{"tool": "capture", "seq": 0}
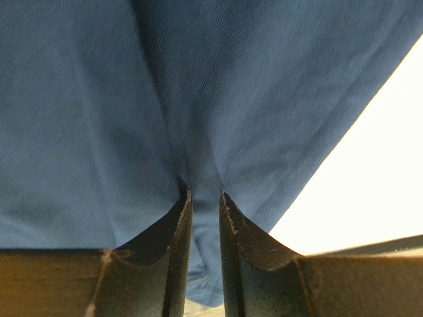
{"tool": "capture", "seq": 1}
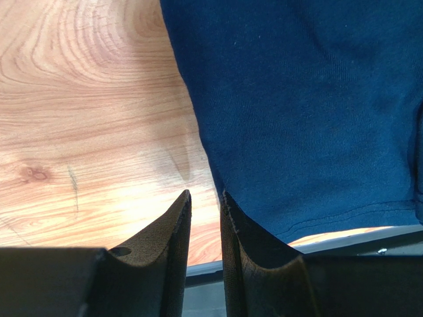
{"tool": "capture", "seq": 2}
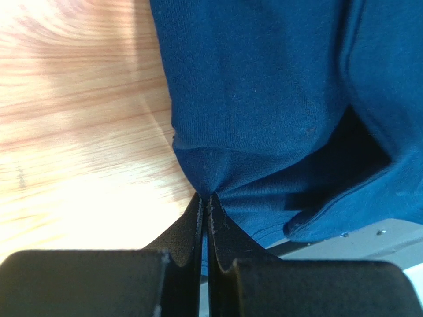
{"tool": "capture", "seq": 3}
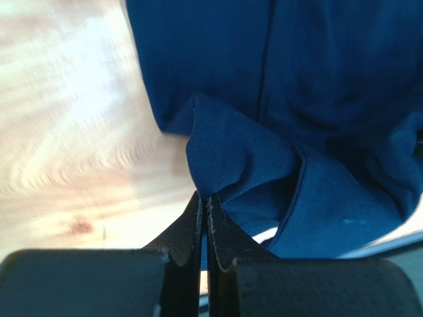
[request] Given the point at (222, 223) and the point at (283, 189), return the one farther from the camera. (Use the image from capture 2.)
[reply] The point at (283, 189)
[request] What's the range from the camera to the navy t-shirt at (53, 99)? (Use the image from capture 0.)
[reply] About 4.0 inches
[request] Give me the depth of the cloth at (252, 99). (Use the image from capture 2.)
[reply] About 4.8 inches
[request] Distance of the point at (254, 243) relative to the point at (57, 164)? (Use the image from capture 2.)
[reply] About 3.4 inches
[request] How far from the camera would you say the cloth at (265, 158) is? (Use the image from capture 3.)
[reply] About 5.5 inches
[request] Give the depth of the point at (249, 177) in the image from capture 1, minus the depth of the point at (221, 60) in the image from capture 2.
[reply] 1.5 inches
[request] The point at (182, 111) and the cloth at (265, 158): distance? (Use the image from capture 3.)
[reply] About 2.8 inches
